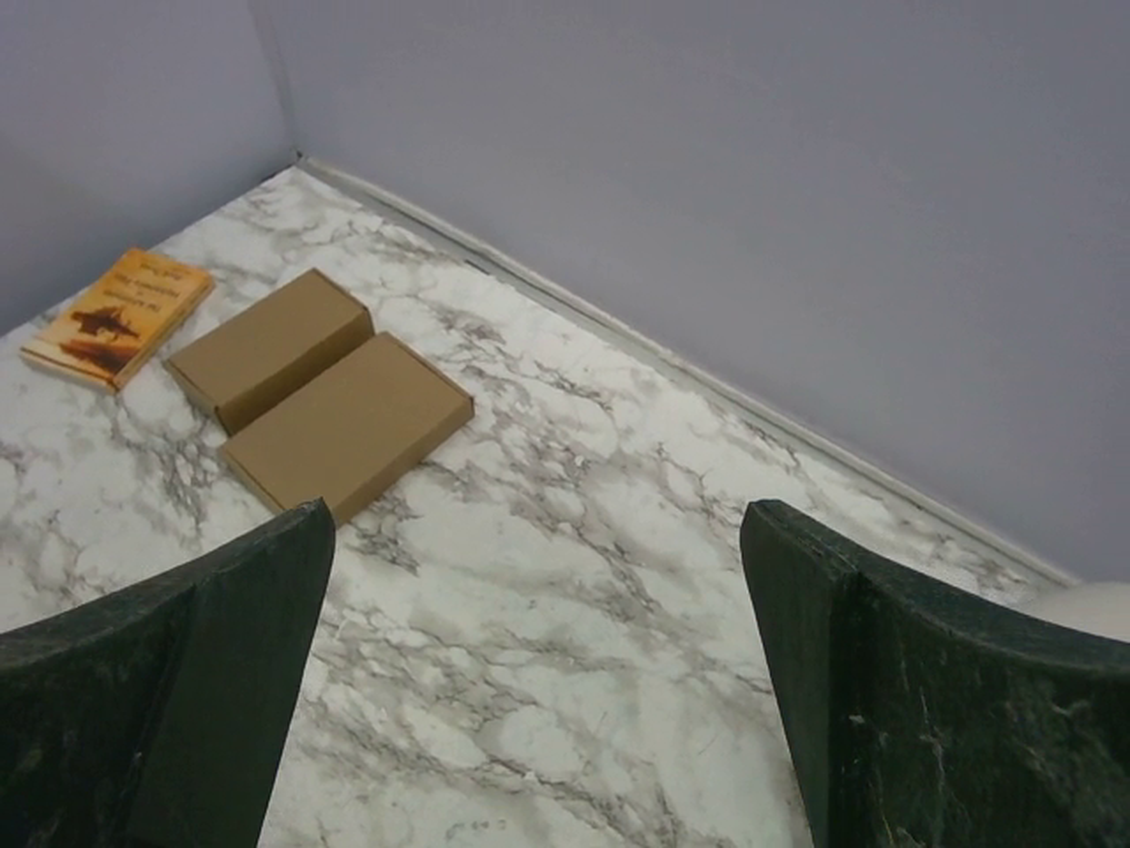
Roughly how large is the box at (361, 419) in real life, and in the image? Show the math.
Actual size ~ 19.8 cm
Endpoints: (265, 500), (428, 364)
Apparent size = sqrt((428 - 265)**2 + (500 - 364)**2) = 212 px
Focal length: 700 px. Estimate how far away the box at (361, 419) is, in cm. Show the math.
Distance = focal length * actual size / apparent size = 700 * 19.8 / 212 = 65.4 cm
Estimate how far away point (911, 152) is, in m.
0.480
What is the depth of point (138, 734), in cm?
8.0
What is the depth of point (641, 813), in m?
0.501
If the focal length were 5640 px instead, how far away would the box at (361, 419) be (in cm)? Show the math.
Distance = focal length * actual size / apparent size = 5640 * 19.8 / 212 = 526.8 cm
